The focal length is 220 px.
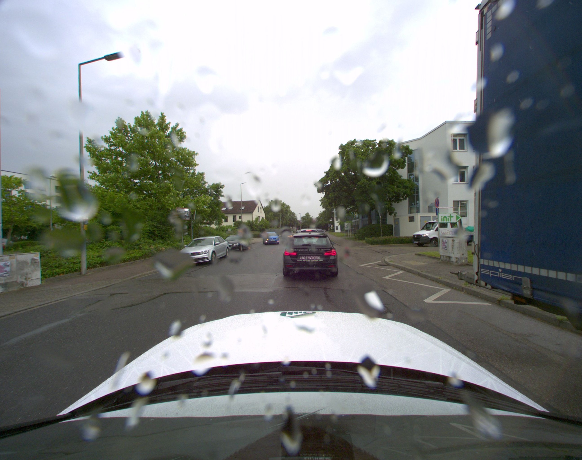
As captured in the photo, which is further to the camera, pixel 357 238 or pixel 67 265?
pixel 357 238

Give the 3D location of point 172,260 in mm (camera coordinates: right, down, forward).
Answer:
(-7137, 1829, 12684)

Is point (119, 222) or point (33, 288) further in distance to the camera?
point (119, 222)

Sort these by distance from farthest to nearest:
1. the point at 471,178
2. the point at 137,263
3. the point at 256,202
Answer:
the point at 256,202, the point at 137,263, the point at 471,178

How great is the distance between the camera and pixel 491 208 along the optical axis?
2.07 metres

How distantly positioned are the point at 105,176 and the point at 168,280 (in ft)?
46.1

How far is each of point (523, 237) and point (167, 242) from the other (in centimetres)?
1864

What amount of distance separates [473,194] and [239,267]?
854 cm

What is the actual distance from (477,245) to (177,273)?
32.2 feet

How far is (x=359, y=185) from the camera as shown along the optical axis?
23.8m

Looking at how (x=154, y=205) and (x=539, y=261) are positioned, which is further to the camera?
(x=154, y=205)

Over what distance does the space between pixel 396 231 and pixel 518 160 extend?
87.8 feet

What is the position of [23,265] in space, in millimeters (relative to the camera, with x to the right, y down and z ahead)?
(-8230, 1104, 6595)

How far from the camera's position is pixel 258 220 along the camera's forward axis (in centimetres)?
5406

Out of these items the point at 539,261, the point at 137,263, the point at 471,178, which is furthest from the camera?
the point at 137,263

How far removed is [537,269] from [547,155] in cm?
85

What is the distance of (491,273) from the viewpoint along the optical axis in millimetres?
2061

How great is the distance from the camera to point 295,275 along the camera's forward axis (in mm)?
6287

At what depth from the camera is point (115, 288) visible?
658 cm

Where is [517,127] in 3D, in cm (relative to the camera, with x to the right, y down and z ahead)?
(188, -84, 185)

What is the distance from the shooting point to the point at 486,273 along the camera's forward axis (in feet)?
6.93

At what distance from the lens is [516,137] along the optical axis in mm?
1864

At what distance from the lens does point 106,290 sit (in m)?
6.53
